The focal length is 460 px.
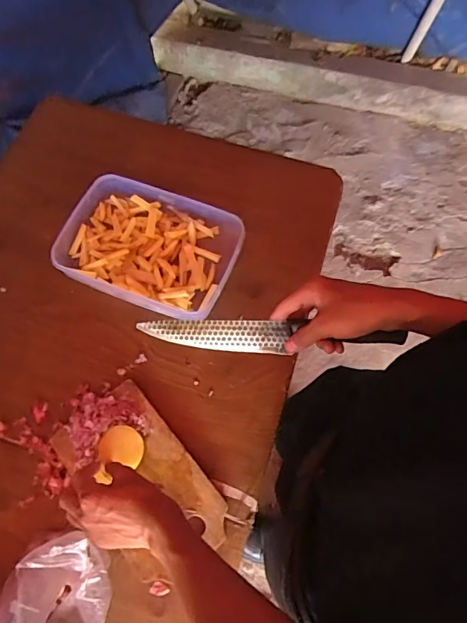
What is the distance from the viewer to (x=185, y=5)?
1.893m

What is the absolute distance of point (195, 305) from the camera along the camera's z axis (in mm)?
712

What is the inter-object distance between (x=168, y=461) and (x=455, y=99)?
6.241ft

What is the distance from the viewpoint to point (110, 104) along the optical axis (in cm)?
182.7

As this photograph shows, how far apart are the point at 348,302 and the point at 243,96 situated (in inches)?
76.18

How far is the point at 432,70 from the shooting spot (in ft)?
6.278

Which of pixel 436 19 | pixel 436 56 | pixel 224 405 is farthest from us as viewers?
pixel 436 56

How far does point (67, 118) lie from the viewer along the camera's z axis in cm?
87.2

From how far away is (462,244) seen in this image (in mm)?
1706

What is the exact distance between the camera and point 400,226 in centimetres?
173.2

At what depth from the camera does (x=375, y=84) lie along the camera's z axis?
1857mm

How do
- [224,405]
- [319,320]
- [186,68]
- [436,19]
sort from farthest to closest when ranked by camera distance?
[186,68] → [436,19] → [224,405] → [319,320]

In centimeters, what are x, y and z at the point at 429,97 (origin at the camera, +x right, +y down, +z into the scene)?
(80.0, -87.3, 187.6)

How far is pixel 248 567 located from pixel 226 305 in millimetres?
862

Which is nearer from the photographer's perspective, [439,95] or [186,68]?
[439,95]

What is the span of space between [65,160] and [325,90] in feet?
4.805

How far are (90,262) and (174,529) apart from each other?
44.6 cm

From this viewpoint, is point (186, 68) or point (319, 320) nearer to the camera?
point (319, 320)

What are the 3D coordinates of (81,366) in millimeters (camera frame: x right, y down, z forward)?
(-229, 84, 693)

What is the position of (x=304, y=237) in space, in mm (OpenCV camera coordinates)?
(121, -126, 781)

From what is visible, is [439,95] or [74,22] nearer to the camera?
[74,22]

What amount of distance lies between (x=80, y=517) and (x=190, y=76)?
6.837 feet

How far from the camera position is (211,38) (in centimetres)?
205.4
